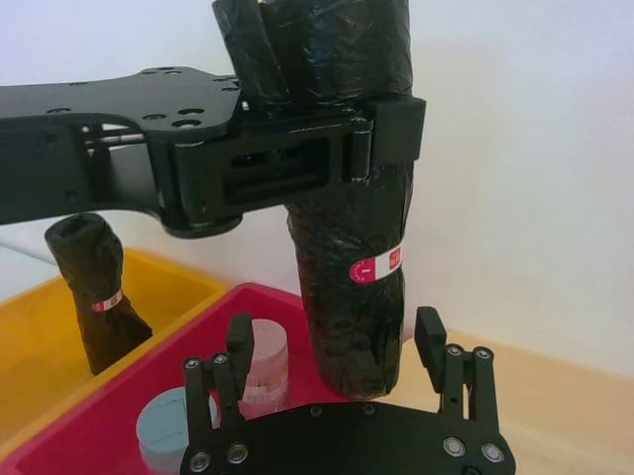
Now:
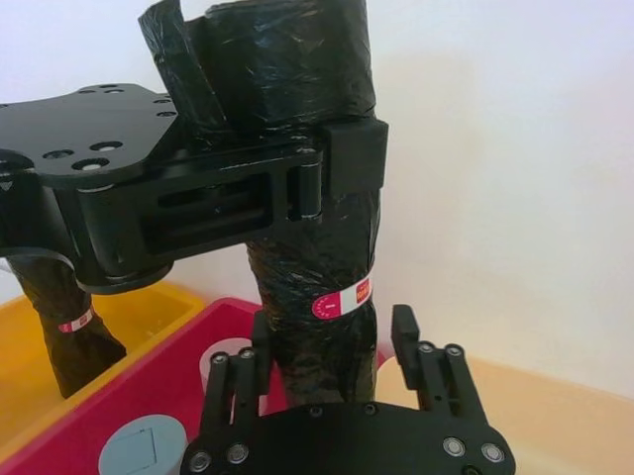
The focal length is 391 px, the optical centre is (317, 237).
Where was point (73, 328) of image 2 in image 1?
[105, 307]
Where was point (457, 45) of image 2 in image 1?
[480, 33]
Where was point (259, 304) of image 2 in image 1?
[280, 287]
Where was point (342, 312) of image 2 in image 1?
[376, 277]
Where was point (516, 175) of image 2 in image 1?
[537, 161]
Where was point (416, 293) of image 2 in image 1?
[435, 278]
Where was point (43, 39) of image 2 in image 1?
[76, 31]
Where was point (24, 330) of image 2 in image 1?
[56, 310]
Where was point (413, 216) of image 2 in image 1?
[434, 202]
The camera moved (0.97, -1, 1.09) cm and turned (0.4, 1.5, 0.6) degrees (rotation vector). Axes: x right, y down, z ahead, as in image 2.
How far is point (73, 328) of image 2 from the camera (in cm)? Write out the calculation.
Same point in image 1: (105, 307)
Lens distortion: small
With the camera's turn undone = (105, 307) rotated by (-0.4, -1.5, -0.6) degrees = (92, 313)
Shift in x = 92 - 73 = 19 px
Pixels from centre = 92 - 317 = -225 px
Depth = (focal length * move right - pixels from centre * move ahead) / shift = (391 * 0.97 - (-225) * 1.09) / 19 = (379.27 - (-245.25)) / 19 = 624.52 / 19 = 32.9 cm
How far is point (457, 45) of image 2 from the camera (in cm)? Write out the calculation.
Same point in image 1: (480, 33)
Lens distortion: small
With the camera's turn undone = (480, 33) rotated by (-0.4, -1.5, -0.6) degrees = (465, 37)
Shift in x = 465 - 457 = 8 px, too small to triangulate
Depth ~ 23.7 cm
